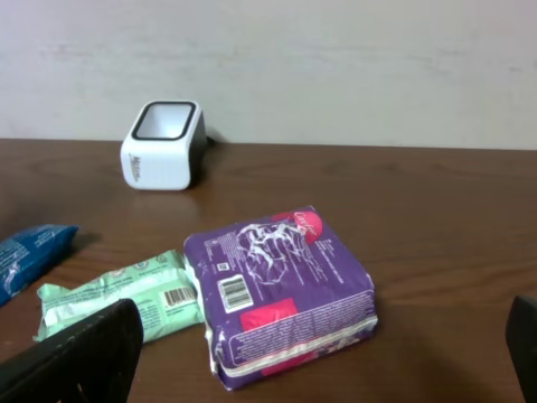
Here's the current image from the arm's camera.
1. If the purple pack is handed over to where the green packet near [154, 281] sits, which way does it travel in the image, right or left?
left
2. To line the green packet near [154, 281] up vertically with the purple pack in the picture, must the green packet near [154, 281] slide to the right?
yes
